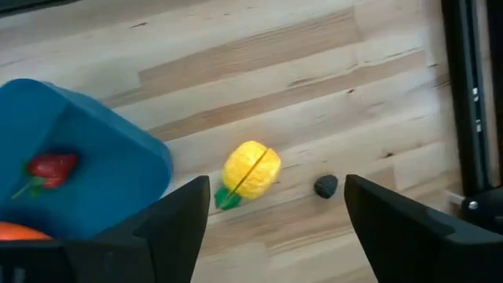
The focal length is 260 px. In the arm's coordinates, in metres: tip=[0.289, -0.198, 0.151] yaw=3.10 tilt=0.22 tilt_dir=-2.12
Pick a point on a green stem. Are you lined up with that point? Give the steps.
Green stem: at (37, 181)
Where the gripper would land: (250, 133)
Gap right in the picture ≈ -0.182 m
Gap up in the picture ≈ -0.031 m
Picture right, in the arm's axes = (cos(yaw), sin(yaw)) = (cos(3.10), sin(3.10)) = (-0.999, 0.042)
Picture up, in the arm's axes = (-sin(yaw), cos(yaw)) = (-0.042, -0.999)
Move = gap right × picture right + gap up × picture up = -0.182 × (-0.999, 0.042) + (-0.031) × (-0.042, -0.999) = (0.183, 0.023) m
Target = tip + move = (0.289, -0.198) + (0.183, 0.023) = (0.472, -0.175) m
Distance to move = √(0.183² + 0.023²) = 0.184 m
Lined up (within 0.02 m)? 0.184 ≥ 0.02, so no
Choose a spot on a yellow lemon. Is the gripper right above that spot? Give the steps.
Yellow lemon: at (251, 170)
Where the gripper would land: (250, 133)
Gap right in the picture ≈ -0.003 m
Gap up in the picture ≈ -0.026 m
Picture right, in the arm's axes = (cos(yaw), sin(yaw)) = (cos(3.10), sin(3.10)) = (-0.999, 0.042)
Picture up, in the arm's axes = (-sin(yaw), cos(yaw)) = (-0.042, -0.999)
Move = gap right × picture right + gap up × picture up = -0.003 × (-0.999, 0.042) + (-0.026) × (-0.042, -0.999) = (0.004, 0.026) m
Target = tip + move = (0.289, -0.198) + (0.004, 0.026) = (0.293, -0.172) m
Distance to move = √(0.004² + 0.026²) = 0.026 m
Lined up (within 0.02 m)? 0.026 ≥ 0.02, so no
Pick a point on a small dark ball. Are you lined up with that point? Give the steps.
Small dark ball: at (326, 186)
Where the gripper would land: (250, 133)
Gap right in the picture ≈ 0.079 m
Gap up in the picture ≈ -0.055 m
Picture right, in the arm's axes = (cos(yaw), sin(yaw)) = (cos(3.10), sin(3.10)) = (-0.999, 0.042)
Picture up, in the arm's axes = (-sin(yaw), cos(yaw)) = (-0.042, -0.999)
Move = gap right × picture right + gap up × picture up = 0.079 × (-0.999, 0.042) + (-0.055) × (-0.042, -0.999) = (-0.077, 0.058) m
Target = tip + move = (0.289, -0.198) + (-0.077, 0.058) = (0.212, -0.140) m
Distance to move = √((-0.077)² + 0.058²) = 0.096 m
Lined up (within 0.02 m)? 0.096 ≥ 0.02, so no
